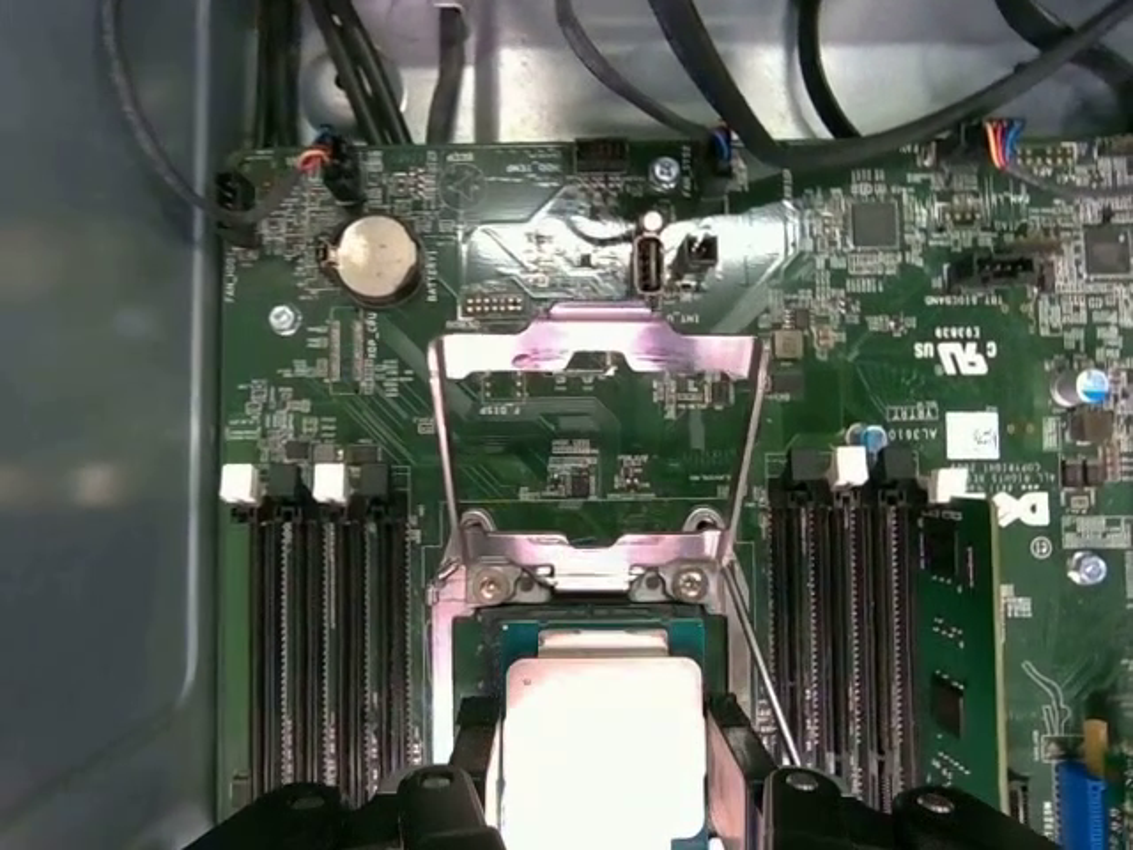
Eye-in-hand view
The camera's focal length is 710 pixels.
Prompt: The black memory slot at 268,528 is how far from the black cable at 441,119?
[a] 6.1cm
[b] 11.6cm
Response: b

